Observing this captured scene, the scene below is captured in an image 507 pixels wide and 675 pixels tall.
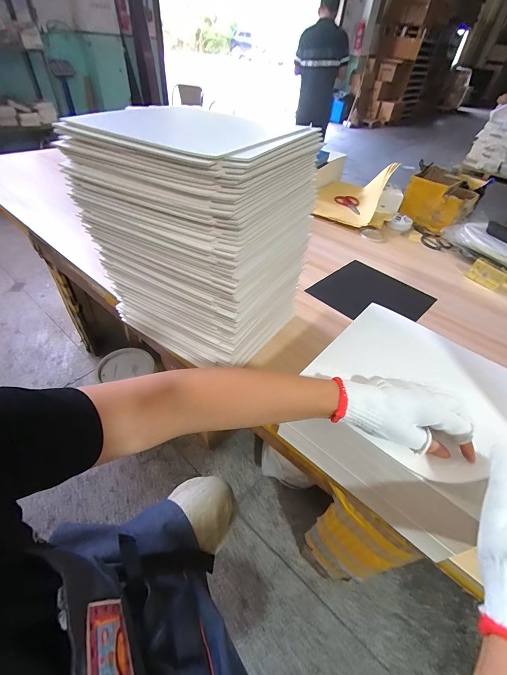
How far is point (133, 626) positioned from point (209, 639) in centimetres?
16.5

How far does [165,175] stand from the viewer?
1.173ft

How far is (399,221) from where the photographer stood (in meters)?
1.06

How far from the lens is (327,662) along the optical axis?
85.7 cm

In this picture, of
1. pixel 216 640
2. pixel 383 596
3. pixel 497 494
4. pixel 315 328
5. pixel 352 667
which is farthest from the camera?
pixel 383 596

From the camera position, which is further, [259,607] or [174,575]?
[259,607]

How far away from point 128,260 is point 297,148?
0.31 meters

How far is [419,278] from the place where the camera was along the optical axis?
2.818ft

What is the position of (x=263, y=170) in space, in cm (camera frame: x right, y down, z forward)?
(1.3, -20.4, 36.1)

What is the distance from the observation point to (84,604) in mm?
243

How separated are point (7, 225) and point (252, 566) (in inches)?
104.63

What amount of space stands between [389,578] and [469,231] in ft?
3.82

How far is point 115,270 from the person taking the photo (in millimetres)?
537

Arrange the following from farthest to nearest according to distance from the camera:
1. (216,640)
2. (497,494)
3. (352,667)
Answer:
(352,667), (216,640), (497,494)

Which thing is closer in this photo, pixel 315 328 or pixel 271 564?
pixel 315 328

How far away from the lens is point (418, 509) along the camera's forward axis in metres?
0.36

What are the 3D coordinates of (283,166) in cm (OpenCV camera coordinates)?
(4.1, -23.5, 40.5)

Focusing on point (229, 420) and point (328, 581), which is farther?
point (328, 581)

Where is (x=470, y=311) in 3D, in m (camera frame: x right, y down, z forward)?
(0.566, -0.067, 0.772)

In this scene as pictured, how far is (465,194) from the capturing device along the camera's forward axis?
1.01 m

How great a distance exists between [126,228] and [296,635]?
1.18 m

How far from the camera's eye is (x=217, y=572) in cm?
98.3

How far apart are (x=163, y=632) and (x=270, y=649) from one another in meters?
0.70
